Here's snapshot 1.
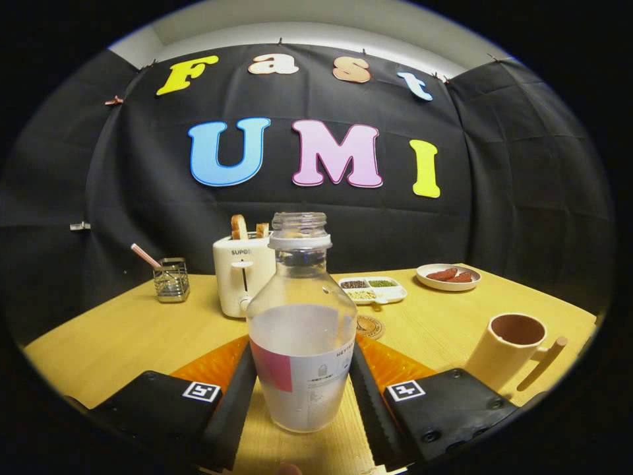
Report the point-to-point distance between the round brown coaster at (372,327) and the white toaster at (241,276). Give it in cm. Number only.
24.7
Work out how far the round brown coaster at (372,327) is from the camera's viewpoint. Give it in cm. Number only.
33.2
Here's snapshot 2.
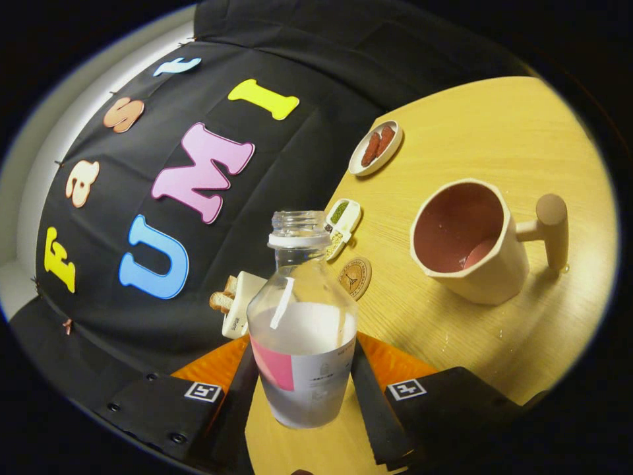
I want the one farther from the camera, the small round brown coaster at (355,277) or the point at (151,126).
point at (151,126)
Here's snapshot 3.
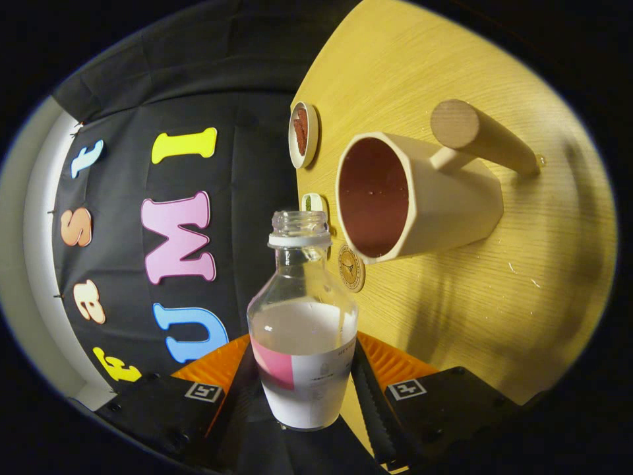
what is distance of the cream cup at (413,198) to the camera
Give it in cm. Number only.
10.1
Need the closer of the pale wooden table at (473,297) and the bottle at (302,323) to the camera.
bottle
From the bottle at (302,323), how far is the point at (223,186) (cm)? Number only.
74.6
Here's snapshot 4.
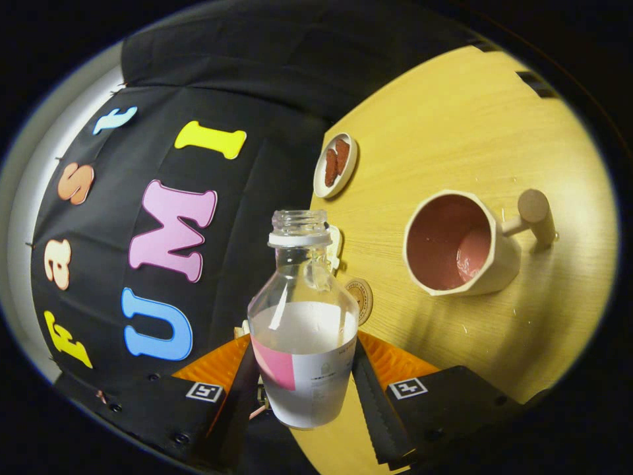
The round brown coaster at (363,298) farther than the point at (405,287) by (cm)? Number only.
7.6
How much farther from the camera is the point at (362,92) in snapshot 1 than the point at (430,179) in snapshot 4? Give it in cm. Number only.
41.5
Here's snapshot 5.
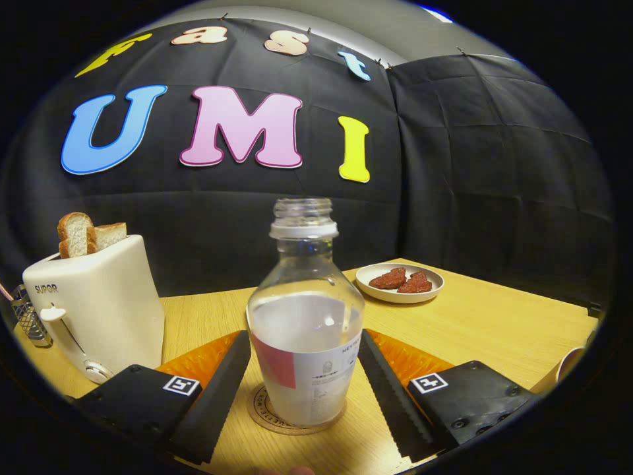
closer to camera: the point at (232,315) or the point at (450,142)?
point at (232,315)
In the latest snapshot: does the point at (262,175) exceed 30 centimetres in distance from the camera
Yes
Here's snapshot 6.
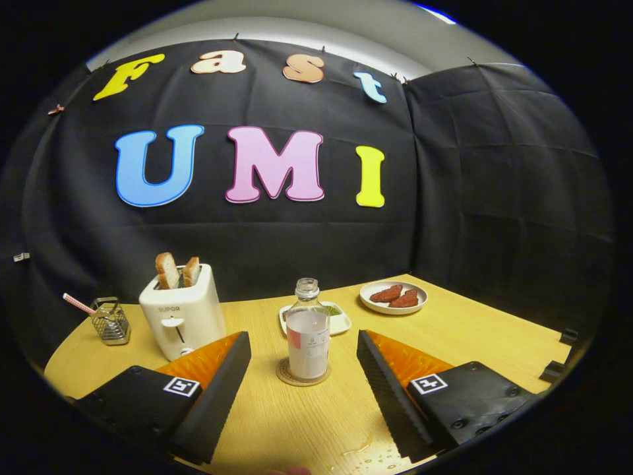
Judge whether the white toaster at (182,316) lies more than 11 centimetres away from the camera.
Yes
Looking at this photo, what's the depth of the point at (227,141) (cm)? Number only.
57.1
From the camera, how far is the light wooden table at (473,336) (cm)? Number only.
35.3
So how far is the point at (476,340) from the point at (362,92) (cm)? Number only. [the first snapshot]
106.1
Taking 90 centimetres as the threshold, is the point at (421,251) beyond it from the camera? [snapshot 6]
Yes
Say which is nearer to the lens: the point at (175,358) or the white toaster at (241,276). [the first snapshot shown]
point at (175,358)
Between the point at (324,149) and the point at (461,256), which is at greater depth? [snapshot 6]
point at (461,256)
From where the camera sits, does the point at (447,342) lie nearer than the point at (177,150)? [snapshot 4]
Yes
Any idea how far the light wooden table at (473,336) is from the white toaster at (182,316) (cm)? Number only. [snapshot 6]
59.0
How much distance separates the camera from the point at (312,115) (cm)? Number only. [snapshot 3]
50.0
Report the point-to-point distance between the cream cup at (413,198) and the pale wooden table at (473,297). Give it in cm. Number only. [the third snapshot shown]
17.2
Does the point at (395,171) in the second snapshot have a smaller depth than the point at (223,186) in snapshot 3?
Yes
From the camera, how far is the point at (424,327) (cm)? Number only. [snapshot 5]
29.1
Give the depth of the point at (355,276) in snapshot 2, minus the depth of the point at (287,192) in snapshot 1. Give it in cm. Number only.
-28.4
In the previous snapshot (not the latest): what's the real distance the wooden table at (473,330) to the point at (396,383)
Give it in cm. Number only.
31.2
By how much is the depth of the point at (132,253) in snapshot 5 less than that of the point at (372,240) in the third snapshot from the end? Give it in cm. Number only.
25.2
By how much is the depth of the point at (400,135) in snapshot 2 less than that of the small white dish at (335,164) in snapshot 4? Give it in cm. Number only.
10.5
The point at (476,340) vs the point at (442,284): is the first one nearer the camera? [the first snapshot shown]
Yes
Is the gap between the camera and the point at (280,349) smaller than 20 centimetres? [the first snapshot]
Yes
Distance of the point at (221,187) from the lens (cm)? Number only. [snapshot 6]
58.5
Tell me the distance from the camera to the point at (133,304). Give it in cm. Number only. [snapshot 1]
34.2
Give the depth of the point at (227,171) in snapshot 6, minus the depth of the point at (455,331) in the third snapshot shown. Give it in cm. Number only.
39.3
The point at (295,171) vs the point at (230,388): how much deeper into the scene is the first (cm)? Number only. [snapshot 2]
68.1
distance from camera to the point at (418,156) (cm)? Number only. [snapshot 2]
44.6
